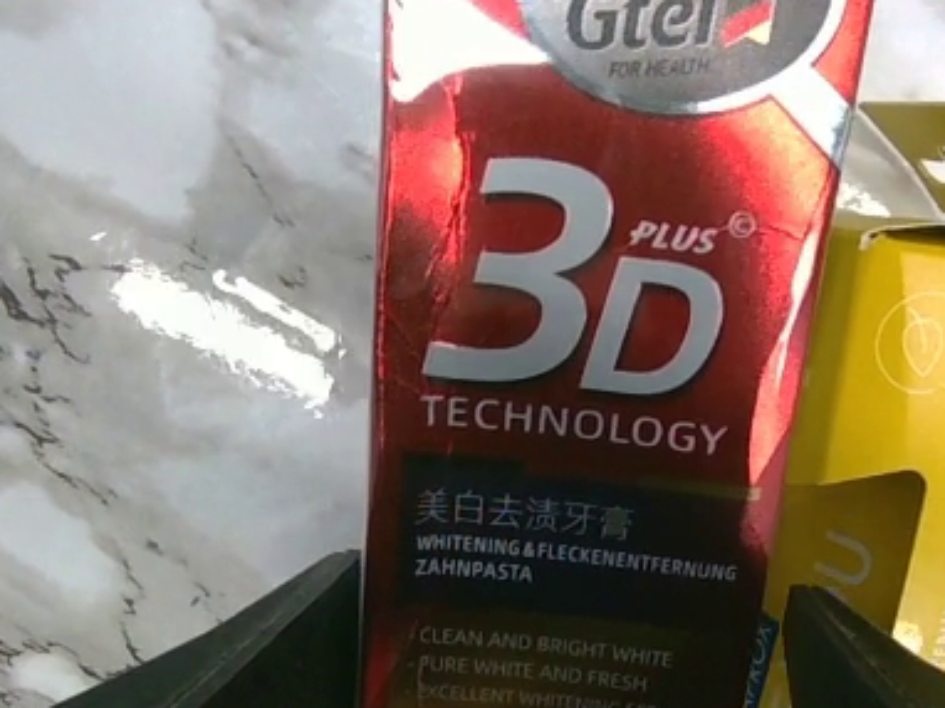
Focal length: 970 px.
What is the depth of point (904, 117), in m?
0.143
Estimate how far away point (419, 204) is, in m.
0.107
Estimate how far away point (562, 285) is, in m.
0.109
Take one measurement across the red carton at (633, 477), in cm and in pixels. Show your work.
Actual size ~ 4.8 cm
Endpoints: (375, 468), (778, 483)
Size in the image = sqrt((778 - 375)**2 + (483 - 468)**2) = 403 px
